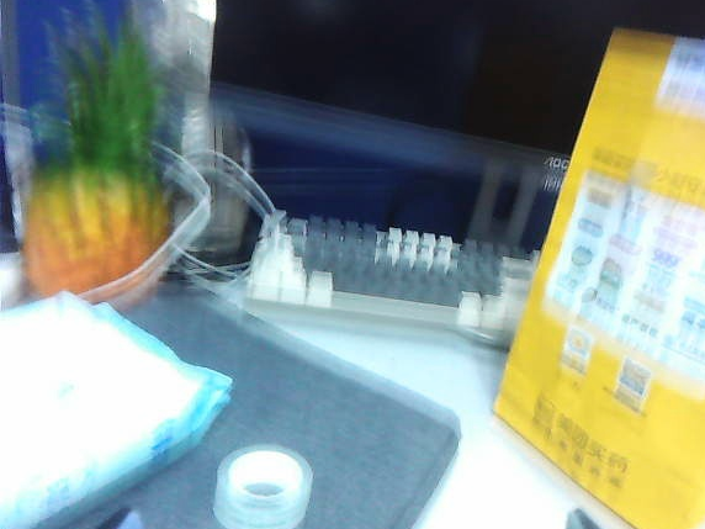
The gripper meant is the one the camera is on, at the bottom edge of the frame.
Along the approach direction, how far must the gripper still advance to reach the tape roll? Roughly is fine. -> about 0.13 metres
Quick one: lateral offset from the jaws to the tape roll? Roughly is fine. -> 0.06 metres left
